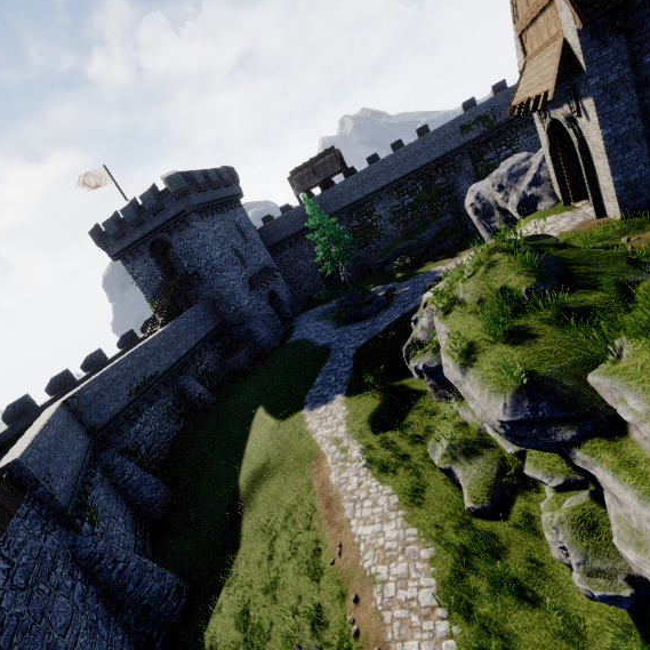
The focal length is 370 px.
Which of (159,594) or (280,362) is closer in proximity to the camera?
(159,594)

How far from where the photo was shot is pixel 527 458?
9.05m

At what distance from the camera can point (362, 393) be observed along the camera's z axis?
61.0 ft

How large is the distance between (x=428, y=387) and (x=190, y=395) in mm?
19779

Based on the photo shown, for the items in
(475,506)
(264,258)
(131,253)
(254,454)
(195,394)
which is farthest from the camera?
(264,258)

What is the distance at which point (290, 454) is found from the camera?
18017 millimetres

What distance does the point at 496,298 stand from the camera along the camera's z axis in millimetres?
9285

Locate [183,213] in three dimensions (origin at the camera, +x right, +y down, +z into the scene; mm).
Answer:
(-12161, -9581, 31069)

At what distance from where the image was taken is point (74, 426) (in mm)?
19126

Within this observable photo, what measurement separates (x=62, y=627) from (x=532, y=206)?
2440 cm

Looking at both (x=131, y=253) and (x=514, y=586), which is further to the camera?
(x=131, y=253)

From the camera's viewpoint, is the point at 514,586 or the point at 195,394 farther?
the point at 195,394

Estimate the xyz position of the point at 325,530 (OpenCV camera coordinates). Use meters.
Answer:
(-0.02, 7.41, 13.08)

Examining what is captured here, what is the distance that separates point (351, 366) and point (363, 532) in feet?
37.7

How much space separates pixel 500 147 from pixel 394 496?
121 feet

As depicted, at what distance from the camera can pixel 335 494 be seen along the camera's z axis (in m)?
13.7

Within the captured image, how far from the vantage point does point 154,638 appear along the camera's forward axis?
1340 centimetres

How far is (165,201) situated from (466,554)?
105ft

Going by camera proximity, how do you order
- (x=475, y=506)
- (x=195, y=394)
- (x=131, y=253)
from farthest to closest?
(x=131, y=253), (x=195, y=394), (x=475, y=506)

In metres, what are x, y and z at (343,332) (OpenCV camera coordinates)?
(1.32, 0.59, 27.58)

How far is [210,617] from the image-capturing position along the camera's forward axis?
44.8 feet

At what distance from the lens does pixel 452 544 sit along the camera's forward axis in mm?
9596

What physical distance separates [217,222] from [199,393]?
16.2m
